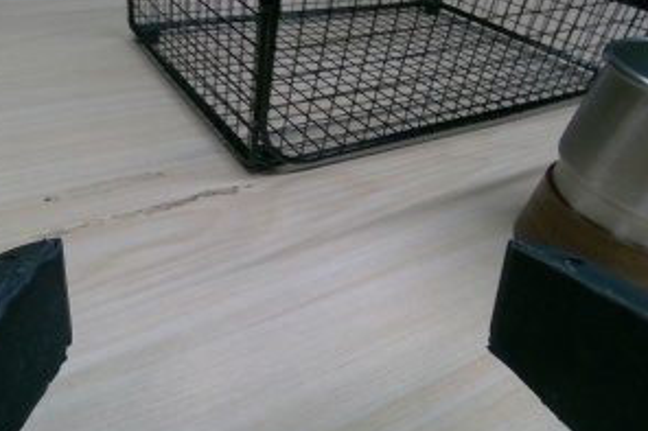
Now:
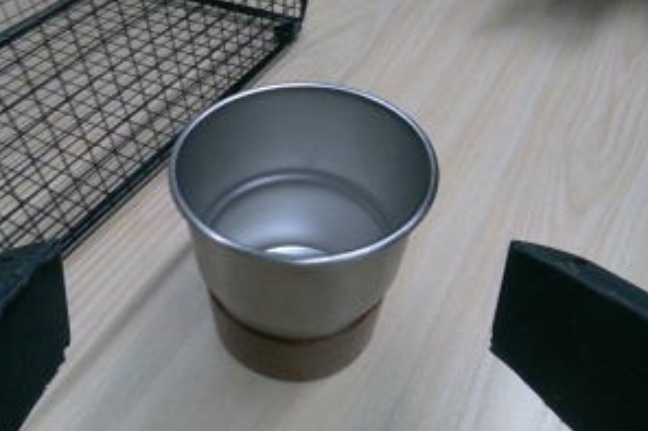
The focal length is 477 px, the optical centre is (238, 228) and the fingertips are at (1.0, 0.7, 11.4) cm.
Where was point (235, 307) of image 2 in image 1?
[600, 190]
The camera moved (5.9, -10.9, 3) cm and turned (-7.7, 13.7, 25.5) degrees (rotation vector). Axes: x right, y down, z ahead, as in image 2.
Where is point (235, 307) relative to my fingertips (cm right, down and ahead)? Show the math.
In image 1: (600, 190)
Lens distortion: small
Corrected for the turn = (600, 190) rotated by (7.7, -13.7, -25.5) degrees = (400, 19)
Parallax in y = 19 - 307 = -288 px
Pixels from centre = 19 - 228 = -209 px
Depth = (focal length · move down - pixels from centre · move ahead) / parallax = (477 · (-10.9) - (-209) · 3) / (-288) = (-5199.3 - (-627)) / (-288) = -4572.3 / (-288) = 15.9 cm
Right of the camera = (x - centre x) · depth / focal length = (235 - 238) · 15.9 / 477 = -0.1 cm
Down from the camera = (y - centre y) · depth / focal length = (307 - 228) · 15.9 / 477 = 2.6 cm
Offset = (right, down, depth) - fingertips = (-0.1, 2.6, 15.9) - (1.0, 0.7, 11.4) = (-1.1, 1.9, 4.5) cm
Would closing now pinch that exact spot? no
